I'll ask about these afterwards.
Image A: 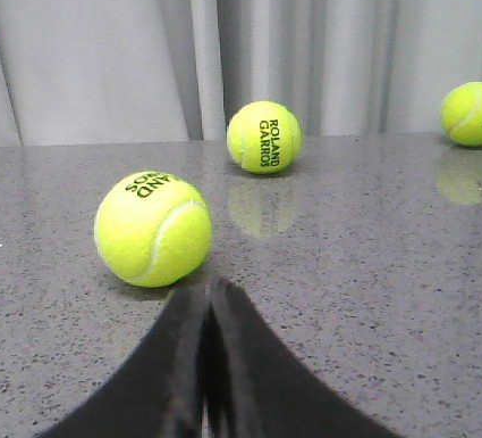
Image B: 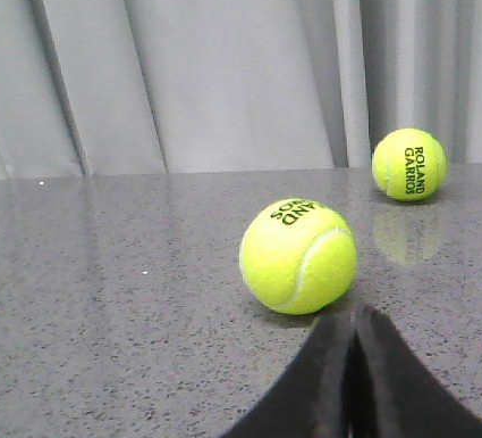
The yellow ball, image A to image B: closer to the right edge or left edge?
right edge

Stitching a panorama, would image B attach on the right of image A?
no

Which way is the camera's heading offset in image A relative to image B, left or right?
right

